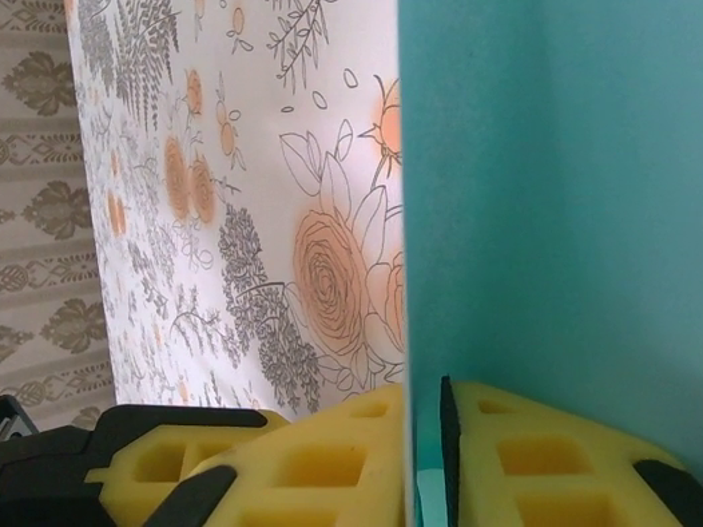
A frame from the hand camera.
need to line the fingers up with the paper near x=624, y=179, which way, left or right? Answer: right
